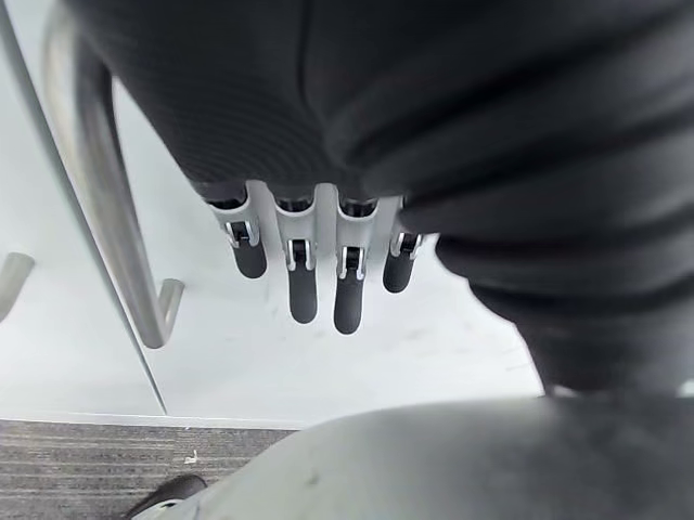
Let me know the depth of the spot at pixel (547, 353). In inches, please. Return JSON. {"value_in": 3.0}
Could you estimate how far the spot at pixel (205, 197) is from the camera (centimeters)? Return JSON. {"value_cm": 11.0}
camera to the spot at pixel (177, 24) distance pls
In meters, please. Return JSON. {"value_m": 0.045}
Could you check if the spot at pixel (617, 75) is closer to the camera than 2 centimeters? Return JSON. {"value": false}
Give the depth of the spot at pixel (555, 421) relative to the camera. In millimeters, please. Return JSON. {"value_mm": 71}
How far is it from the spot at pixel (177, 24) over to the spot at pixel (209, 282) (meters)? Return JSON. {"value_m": 0.159}
